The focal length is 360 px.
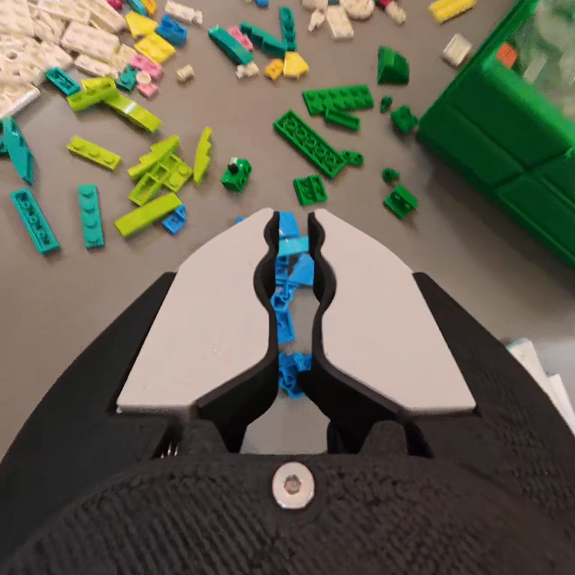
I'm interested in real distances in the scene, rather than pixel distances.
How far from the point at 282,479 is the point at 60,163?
186 millimetres

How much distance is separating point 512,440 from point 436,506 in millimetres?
20

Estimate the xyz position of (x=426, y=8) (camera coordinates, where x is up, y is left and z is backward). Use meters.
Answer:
(0.225, -0.112, -0.254)

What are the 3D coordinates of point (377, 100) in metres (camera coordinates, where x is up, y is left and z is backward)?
(0.130, -0.062, -0.228)

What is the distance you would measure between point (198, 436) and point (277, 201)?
156mm

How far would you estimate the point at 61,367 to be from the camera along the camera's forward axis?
16.6cm

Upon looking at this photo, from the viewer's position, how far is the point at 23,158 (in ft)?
0.54

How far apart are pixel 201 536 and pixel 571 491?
5.3 centimetres

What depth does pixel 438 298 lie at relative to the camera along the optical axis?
0.09m

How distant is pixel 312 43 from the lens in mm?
222

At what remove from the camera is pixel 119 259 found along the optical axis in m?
0.18

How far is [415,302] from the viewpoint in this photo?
0.09m

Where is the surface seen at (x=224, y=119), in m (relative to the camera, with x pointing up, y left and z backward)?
(0.100, 0.037, -0.199)

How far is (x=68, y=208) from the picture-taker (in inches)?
6.82

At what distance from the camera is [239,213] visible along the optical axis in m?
0.20

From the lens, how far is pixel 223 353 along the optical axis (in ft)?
0.25
